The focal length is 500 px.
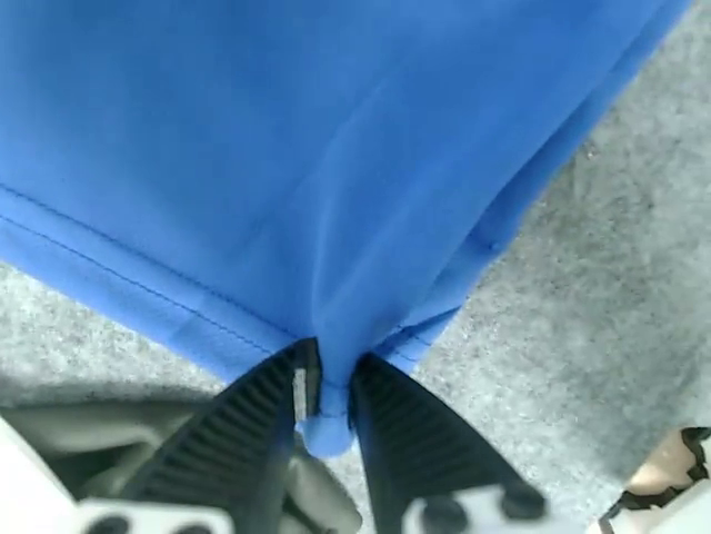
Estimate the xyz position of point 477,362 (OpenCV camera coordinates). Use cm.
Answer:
(4.7, 3.5, 18.9)

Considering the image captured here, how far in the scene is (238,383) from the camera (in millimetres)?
111

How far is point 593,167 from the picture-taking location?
15.9 cm

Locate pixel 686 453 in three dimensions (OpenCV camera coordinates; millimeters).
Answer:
(148, 82, 223)

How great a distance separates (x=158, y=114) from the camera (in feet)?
0.432

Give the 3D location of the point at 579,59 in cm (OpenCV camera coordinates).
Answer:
(5.8, -5.4, 13.0)

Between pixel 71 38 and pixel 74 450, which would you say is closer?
pixel 71 38

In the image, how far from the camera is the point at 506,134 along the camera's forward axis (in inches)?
5.28

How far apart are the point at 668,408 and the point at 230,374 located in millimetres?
180

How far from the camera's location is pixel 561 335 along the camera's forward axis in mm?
188

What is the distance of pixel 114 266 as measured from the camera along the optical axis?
14.6cm

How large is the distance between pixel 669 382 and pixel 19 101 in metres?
0.243

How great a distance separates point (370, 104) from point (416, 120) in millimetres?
13

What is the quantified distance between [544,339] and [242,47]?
0.143 meters

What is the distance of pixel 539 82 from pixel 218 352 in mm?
119

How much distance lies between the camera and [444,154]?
0.134m

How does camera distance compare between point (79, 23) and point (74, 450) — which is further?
point (74, 450)

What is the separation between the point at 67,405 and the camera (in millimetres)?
173

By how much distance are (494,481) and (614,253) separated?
0.120m

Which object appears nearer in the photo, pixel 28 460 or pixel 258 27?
pixel 258 27

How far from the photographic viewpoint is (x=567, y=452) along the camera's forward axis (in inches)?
8.44
